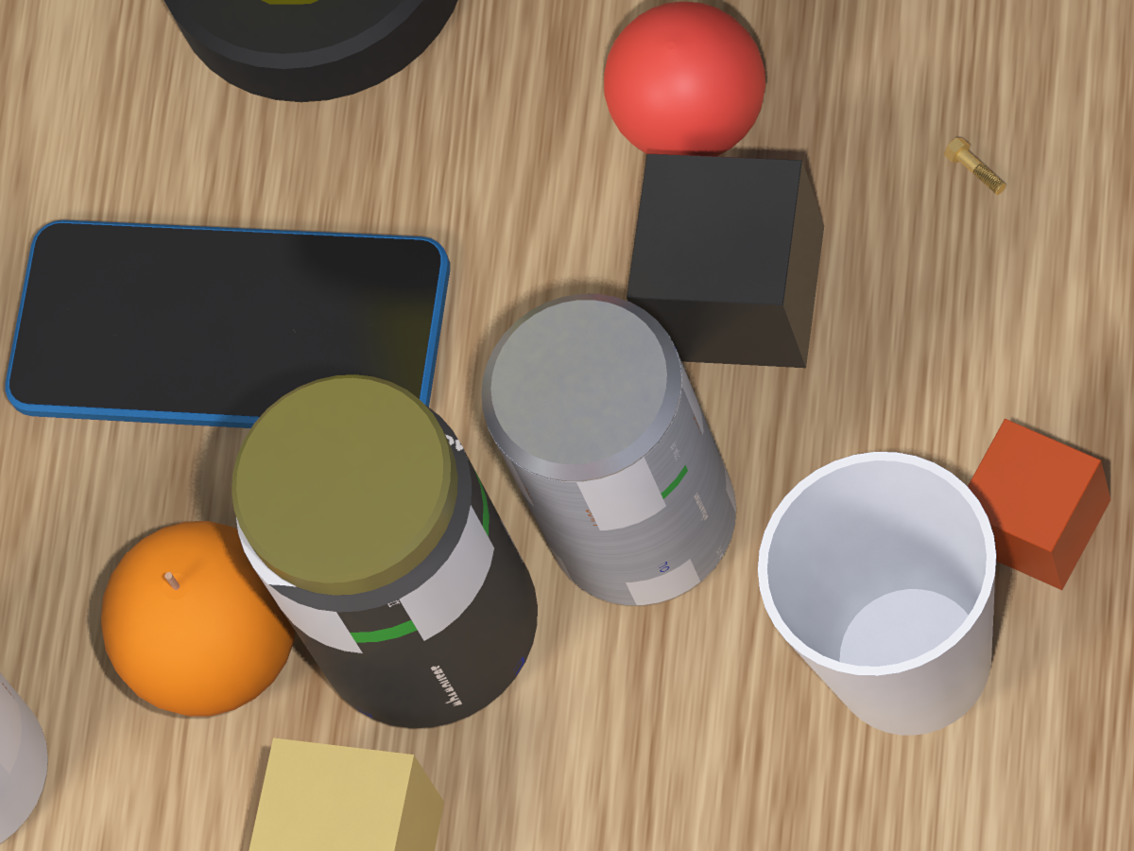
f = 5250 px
[request] Length of the straight line joining the can located at (609, 448) and the phone located at (216, 319)? I need it in m. Digits only.
[reply] 0.2
[request] depth from camera for the cup located at (885, 587)
I need it in m. Digits only.
[reply] 1.8
[request] How much distance separates the camera from the phone located at (216, 319)? I need it in m. Digits only.
[reply] 1.9
[request] In three-dimensional space, how far apart are point (1028, 40) and the cup located at (885, 587)? I need it in m. Digits only.
[reply] 0.2
[request] From the camera, how far is point (708, 391)? I need it in m. Digits only.
[reply] 1.8
